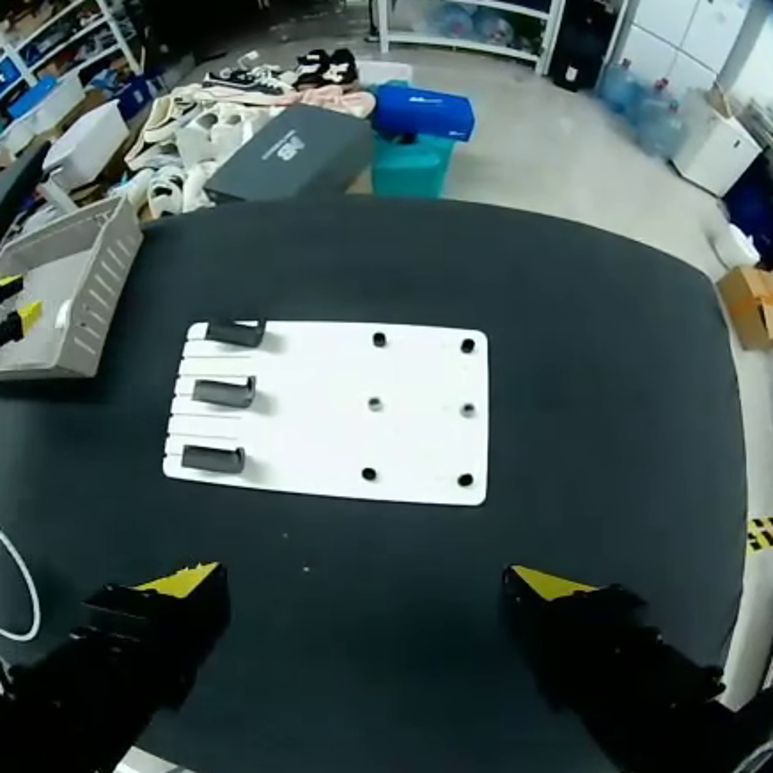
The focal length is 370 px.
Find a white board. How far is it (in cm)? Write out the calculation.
Location: (344, 408)
Edges: (323, 495), (335, 323)
Size in pixels = √((335 − 323)² + (495 − 323)²) = 172 px
Physical size ≈ 15.8 cm
Depth = focal length × physical size / size in pixels = 370 × 15.8 / 172 = 34.0 cm
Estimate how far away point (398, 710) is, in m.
0.277
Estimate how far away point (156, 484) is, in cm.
33.0
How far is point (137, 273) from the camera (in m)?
0.389
